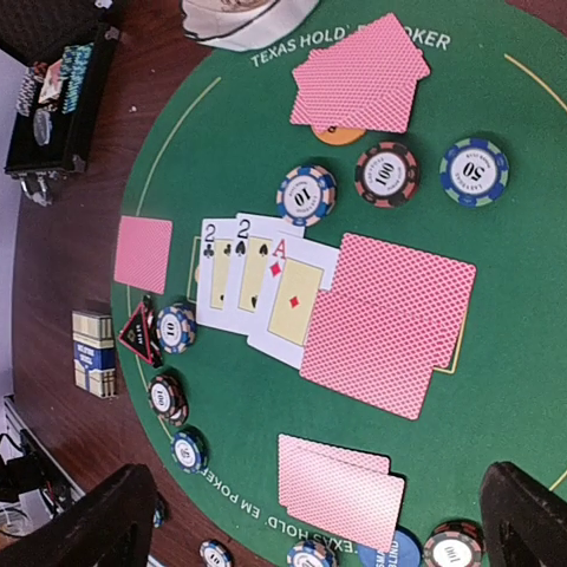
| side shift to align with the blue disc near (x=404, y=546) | 6.2 centimeters right. |
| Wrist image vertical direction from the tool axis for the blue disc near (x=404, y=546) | Down. |
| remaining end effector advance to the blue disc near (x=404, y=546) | 7.6 centimeters. |
